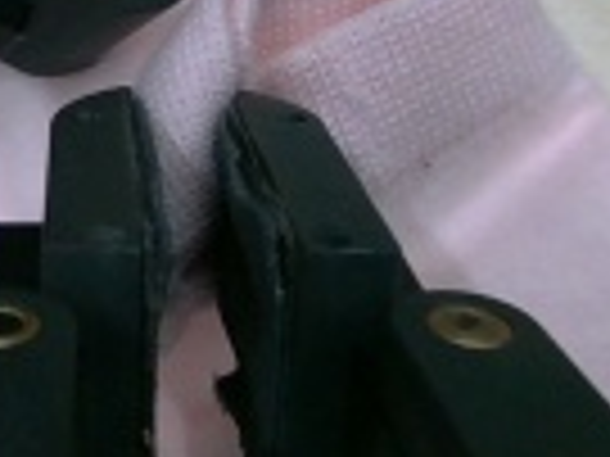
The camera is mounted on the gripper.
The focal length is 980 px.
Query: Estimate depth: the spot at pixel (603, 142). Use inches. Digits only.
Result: 4.6
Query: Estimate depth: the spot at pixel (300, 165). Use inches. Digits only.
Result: 3.3
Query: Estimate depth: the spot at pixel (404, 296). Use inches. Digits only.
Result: 2.9
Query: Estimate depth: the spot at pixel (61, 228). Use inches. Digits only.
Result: 2.8
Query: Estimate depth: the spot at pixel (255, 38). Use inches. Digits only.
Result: 3.8
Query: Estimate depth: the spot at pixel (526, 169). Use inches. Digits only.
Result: 4.4
